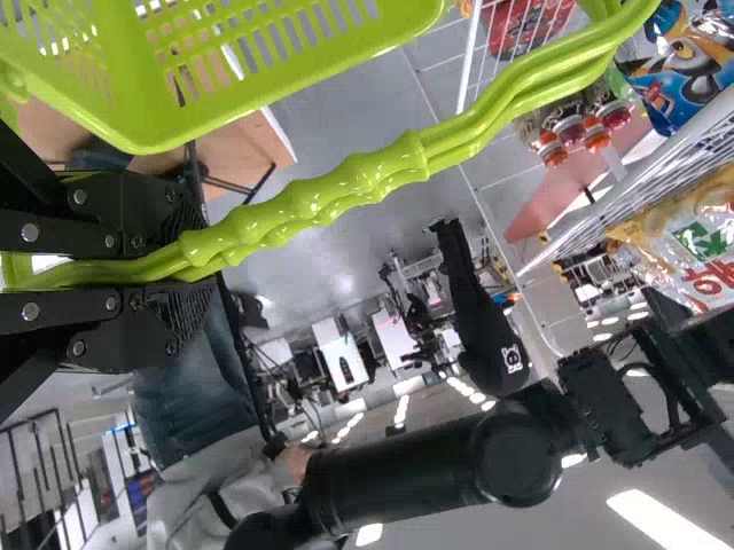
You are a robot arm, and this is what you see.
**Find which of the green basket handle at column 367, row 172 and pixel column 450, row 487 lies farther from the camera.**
pixel column 450, row 487

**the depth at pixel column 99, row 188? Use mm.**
158

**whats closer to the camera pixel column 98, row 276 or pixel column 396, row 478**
pixel column 98, row 276

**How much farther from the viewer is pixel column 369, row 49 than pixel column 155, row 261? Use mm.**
136

